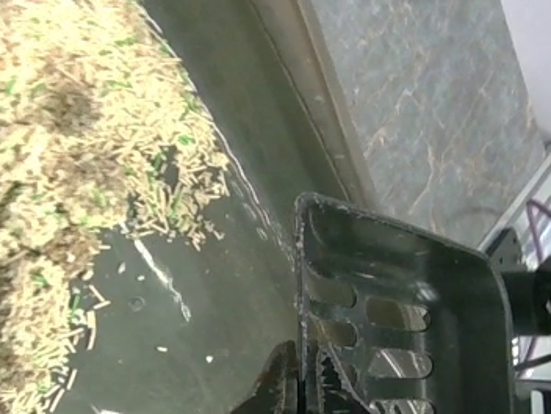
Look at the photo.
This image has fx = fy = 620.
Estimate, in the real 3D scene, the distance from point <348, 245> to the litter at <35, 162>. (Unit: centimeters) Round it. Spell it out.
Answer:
nineteen centimetres
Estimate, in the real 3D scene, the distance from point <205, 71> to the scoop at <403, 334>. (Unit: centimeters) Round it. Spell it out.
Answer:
twenty-four centimetres
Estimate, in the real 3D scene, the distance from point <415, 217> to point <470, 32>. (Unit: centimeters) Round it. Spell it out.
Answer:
twenty-three centimetres
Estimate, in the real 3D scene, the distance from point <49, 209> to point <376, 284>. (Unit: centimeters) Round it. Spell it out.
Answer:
eighteen centimetres
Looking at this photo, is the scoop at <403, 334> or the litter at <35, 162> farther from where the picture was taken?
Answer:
the litter
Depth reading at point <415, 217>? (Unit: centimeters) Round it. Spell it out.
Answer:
fifty-three centimetres
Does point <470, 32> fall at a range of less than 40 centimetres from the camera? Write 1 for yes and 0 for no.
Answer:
0
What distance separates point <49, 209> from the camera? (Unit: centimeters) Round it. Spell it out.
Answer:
twenty-nine centimetres
